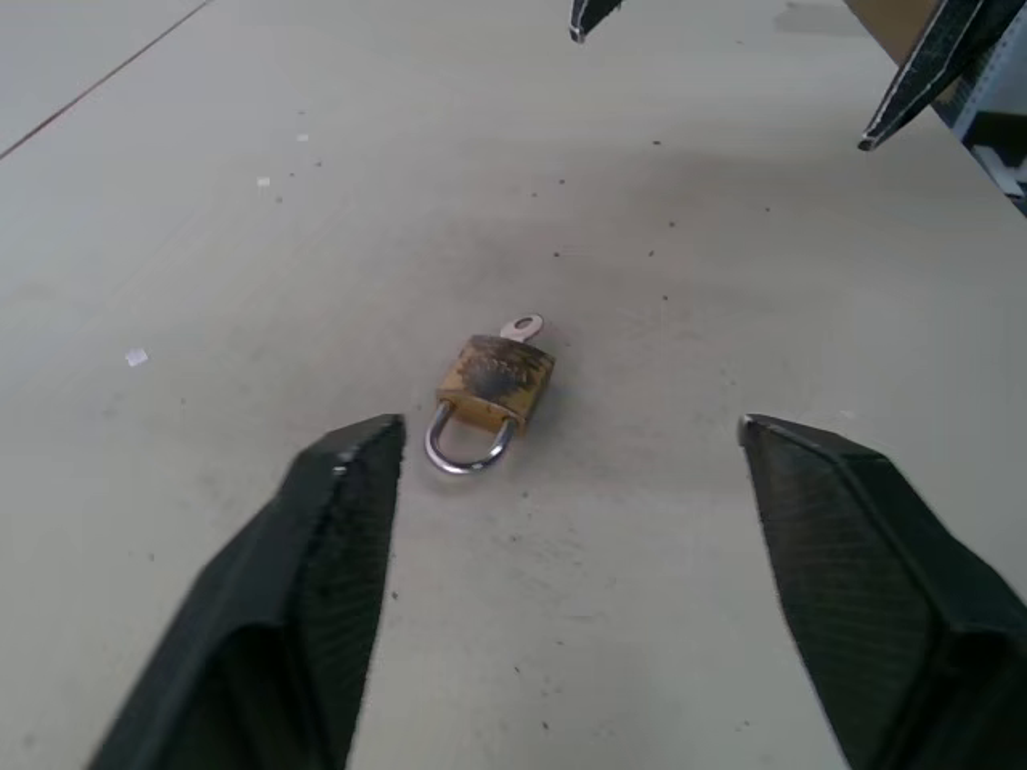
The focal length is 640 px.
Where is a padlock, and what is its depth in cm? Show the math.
Pixel: (493, 385)
Opposite edges: (448, 372), (532, 414)
Size in pixels = sqrt((532 - 448)**2 + (414 - 372)**2) = 94 px
Physical size ~ 2.3 cm
Distance from the camera = focal length * physical size / size in pixels = 640 * 2.3 / 94 = 15.7 cm
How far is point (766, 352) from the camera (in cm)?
18.0
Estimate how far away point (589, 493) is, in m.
0.148
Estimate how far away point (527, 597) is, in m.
0.129
